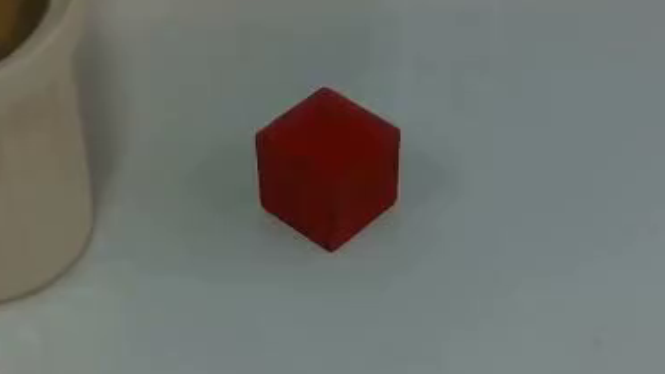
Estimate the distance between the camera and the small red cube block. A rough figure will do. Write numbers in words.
Four hundred ninety-six millimetres

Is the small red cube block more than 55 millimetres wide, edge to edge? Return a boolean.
True

